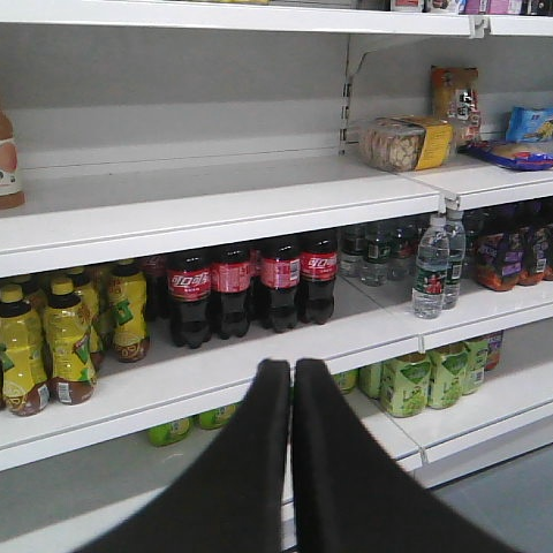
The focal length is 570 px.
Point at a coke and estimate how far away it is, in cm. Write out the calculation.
Location: (315, 300)
Edges: (301, 274), (335, 277)
Size in the image = √((335 - 301)² + (277 - 274)²) = 34 px
Physical size ≈ 7.0 cm
Distance = focal length · physical size / size in the image = 570 · 7.0 / 34 = 117.4 cm
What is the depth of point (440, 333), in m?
1.166
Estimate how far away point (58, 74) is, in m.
0.987
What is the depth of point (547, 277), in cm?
139.3
